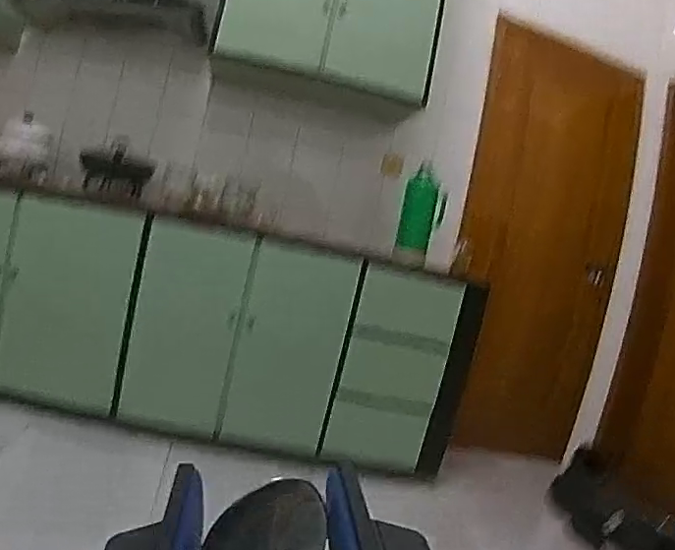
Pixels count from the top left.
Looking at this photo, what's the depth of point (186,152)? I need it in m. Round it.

2.43 m.

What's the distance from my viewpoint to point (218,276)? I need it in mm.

1960 mm.

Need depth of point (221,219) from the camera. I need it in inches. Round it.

77 in.

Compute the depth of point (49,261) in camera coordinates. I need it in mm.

1863 mm.

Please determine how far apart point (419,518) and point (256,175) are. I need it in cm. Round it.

149 cm.

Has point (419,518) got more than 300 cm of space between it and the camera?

No.

